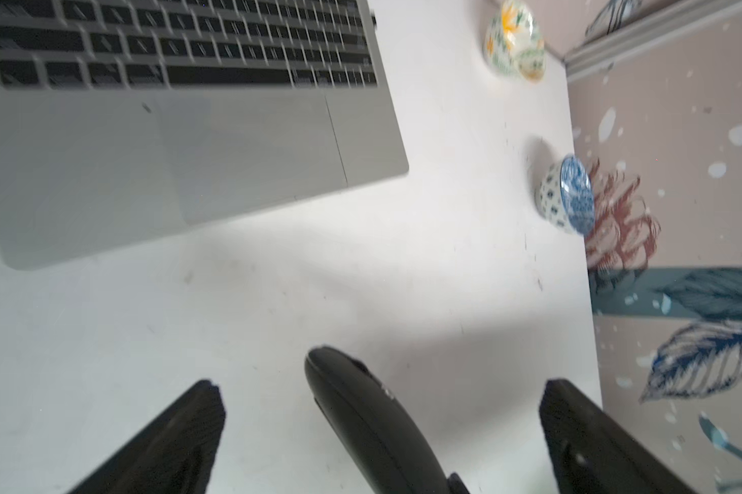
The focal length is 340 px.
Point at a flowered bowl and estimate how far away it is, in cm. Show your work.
Location: (503, 56)
Opposite edges: (509, 75), (525, 4)
Span in pixels = sqrt((525 - 509)**2 + (75 - 4)**2) = 73 px
True span ~ 11.2 cm
Depth = focal length * true span / span in pixels = 340 * 11.2 / 73 = 52.2 cm
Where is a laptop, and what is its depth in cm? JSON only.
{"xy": [168, 71], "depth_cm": 24.1}
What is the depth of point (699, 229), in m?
0.587
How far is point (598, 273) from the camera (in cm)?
69.7
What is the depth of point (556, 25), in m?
0.687
